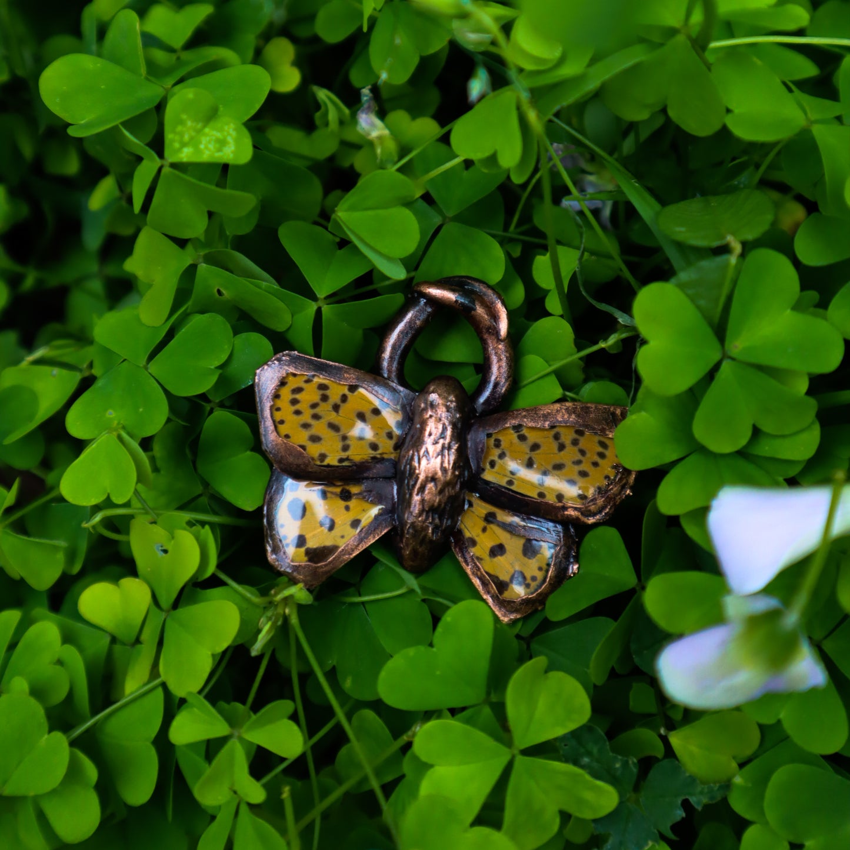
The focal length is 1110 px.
What's the biggest dimension of the butterfly wing at <552, 460>?
Answer:
1.7 cm
Check whether the copper electroformed pendant at <435, 463> measures more than 5 cm from side to side. Answer yes or no.
Answer:
no
how wide the butterfly wing at <552, 460> is?
Answer:
1.1 cm
Judging by the image, how wide do you think the copper bail loop is?
Answer:
1.2 cm
Checking: how far is the green stem at <336, 706> from my camera right now?
Answer:
11.0 cm
